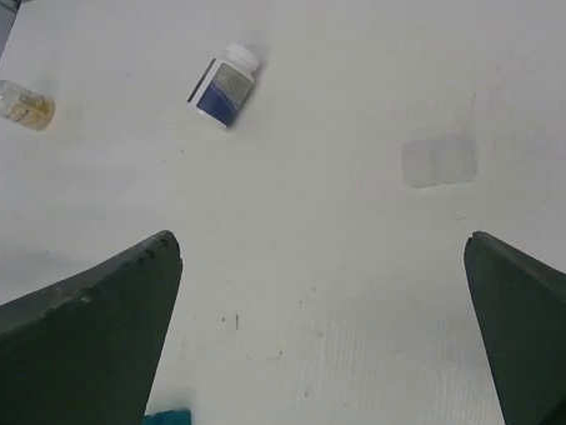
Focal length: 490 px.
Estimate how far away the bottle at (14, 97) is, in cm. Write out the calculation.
Physical span ≈ 4.9 cm
Edge pixels: (5, 118), (19, 86)
Span in pixels = √((19 − 5)² + (118 − 86)²) = 35 px
Distance = focal length × physical span / span in pixels = 490 × 4.9 / 35 = 68.6 cm
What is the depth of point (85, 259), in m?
0.59
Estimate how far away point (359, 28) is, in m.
0.51
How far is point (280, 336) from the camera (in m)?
0.44
